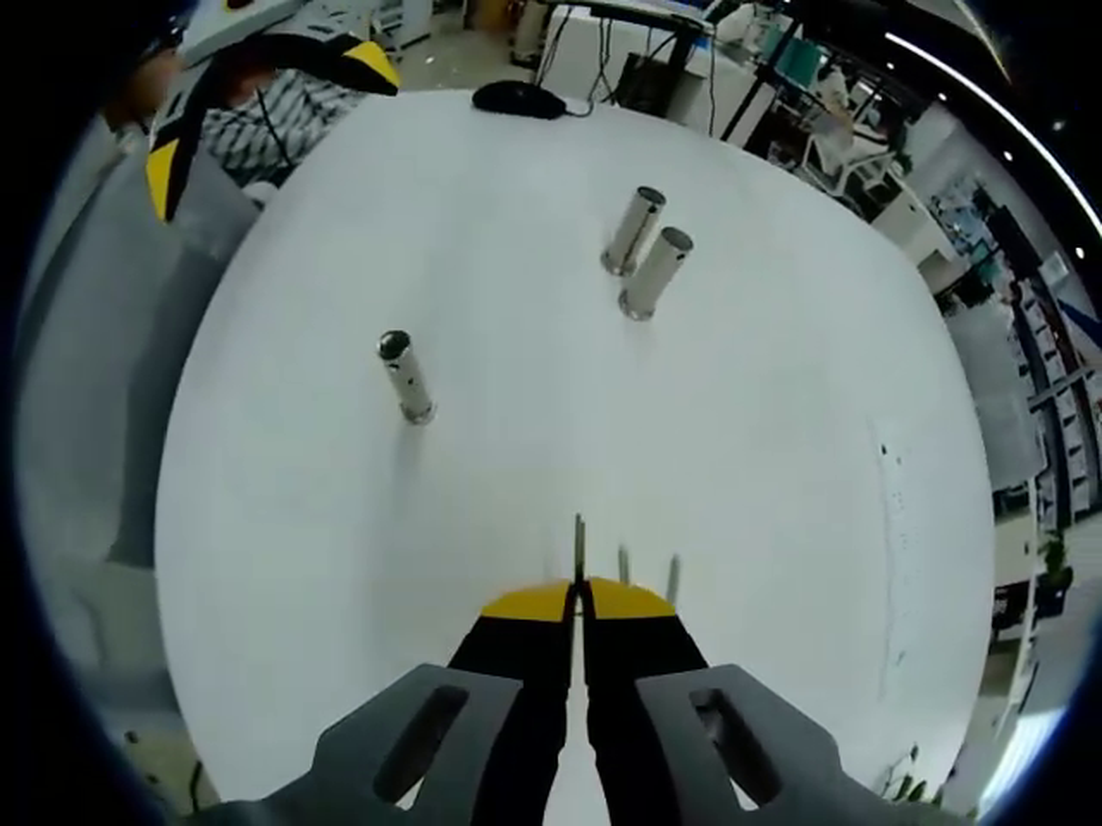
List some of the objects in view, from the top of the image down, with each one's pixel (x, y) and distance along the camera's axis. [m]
1. silver metal cylinder: [643, 212], 0.189 m
2. silver metal cylinder: [639, 295], 0.211 m
3. silver metal cylinder: [403, 370], 0.128 m

